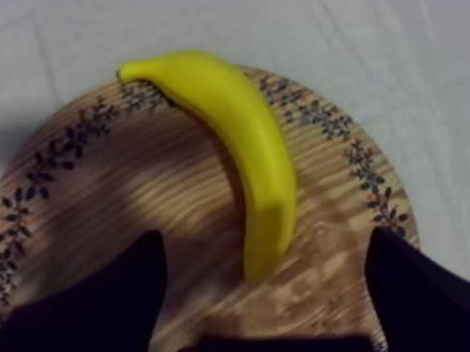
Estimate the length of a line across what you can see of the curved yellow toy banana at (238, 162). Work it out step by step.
Physical span ~ 13.6 cm
Edges: (169, 53), (290, 243)
Apparent span = sqrt((290 - 169)**2 + (243 - 53)**2) = 225 px
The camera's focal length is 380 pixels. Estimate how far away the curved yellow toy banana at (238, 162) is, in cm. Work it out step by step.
Distance from the camera = focal length * physical span / apparent span = 380 * 13.6 / 225 = 23.0 cm
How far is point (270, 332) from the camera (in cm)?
25.4
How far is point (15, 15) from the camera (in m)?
0.217
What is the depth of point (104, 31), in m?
0.234
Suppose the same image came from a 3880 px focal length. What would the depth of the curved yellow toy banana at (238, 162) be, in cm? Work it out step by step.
Distance from the camera = focal length * physical span / apparent span = 3880 * 13.6 / 225 = 234.5 cm
